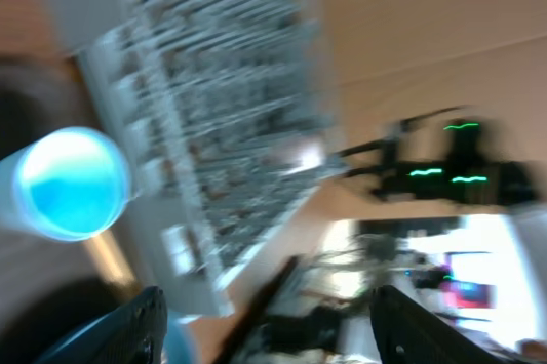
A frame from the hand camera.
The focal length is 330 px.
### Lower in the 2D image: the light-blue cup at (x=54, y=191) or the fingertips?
the fingertips

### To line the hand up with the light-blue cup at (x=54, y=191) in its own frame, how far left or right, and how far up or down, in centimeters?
17.6 to the left / 5.2 down

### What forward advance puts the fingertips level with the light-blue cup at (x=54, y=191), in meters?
0.170

